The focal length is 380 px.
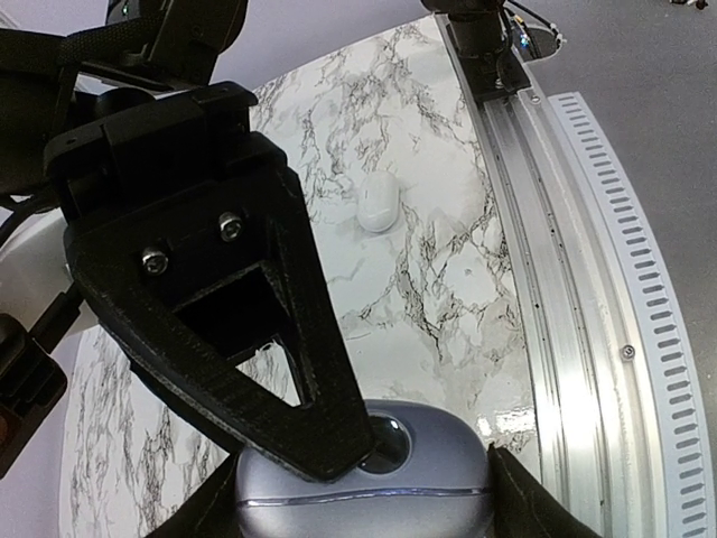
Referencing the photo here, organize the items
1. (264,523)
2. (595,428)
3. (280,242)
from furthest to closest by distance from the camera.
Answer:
1. (595,428)
2. (280,242)
3. (264,523)

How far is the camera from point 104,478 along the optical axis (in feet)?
1.263

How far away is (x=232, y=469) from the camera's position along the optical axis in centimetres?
8.2

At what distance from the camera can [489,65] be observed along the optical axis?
381 mm

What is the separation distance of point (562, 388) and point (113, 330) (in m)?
0.263

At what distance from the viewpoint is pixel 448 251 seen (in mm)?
317

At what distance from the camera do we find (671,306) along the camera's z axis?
8.63 inches

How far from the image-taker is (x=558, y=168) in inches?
12.07

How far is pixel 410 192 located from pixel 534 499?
324mm

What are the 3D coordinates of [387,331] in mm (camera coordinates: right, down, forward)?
(18, 45, 311)

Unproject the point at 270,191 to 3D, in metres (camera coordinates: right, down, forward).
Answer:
(-0.025, -0.023, 0.097)

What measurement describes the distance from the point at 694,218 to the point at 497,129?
21.2 cm

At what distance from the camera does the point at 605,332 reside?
0.236 meters

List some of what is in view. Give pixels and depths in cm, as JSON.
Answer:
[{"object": "silver charging case", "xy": [448, 460], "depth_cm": 7.5}, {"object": "dark earbud", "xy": [389, 434], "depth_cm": 7.8}]

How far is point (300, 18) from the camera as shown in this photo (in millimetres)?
548

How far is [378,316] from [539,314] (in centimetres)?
13.3

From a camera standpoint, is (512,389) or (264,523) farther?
(512,389)

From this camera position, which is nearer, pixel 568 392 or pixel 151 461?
pixel 568 392
